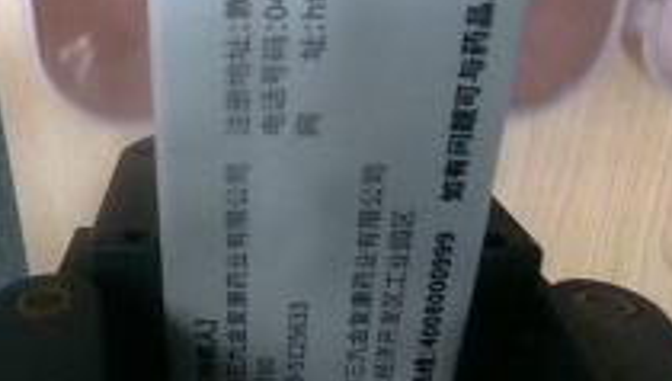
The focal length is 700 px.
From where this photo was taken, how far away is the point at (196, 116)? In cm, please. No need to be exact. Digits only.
6
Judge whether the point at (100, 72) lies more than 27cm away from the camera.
nope
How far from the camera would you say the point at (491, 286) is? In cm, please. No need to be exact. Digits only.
8
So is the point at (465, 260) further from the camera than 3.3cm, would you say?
yep
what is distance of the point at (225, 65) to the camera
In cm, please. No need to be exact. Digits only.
6
